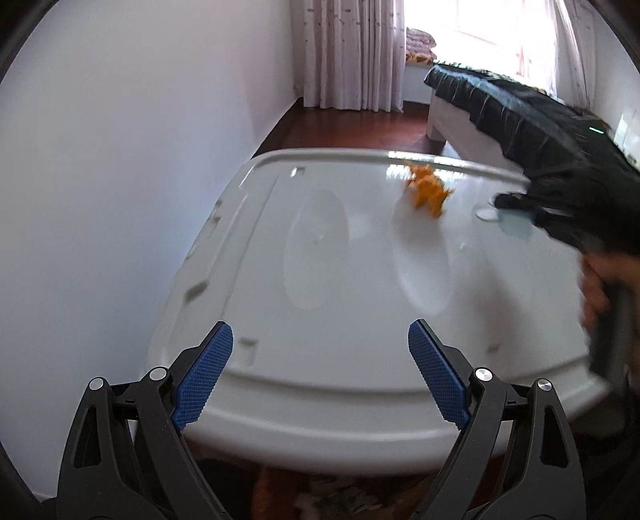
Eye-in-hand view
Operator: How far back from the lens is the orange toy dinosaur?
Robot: 290mm
